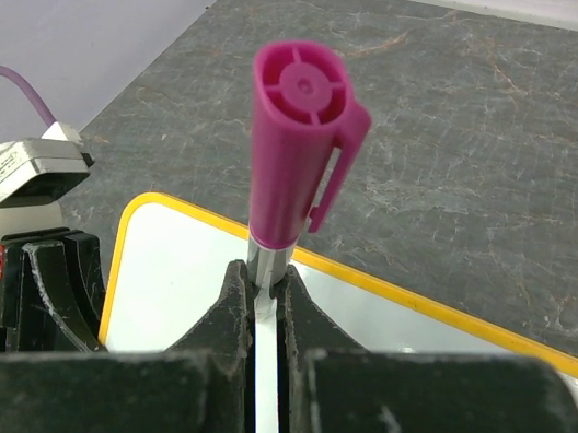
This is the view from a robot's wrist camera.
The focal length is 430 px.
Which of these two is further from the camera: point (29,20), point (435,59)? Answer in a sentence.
That would be point (29,20).

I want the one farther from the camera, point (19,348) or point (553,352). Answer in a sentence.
The farther one is point (19,348).

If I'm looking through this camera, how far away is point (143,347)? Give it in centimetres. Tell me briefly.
Roughly 24.3 cm from the viewpoint.

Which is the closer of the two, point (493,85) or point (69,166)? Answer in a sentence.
It looks like point (69,166) is nearer.

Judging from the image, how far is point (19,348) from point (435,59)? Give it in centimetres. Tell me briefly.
Somewhere around 48.3 cm.

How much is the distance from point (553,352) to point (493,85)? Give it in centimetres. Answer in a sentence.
It comes to 36.6 cm.

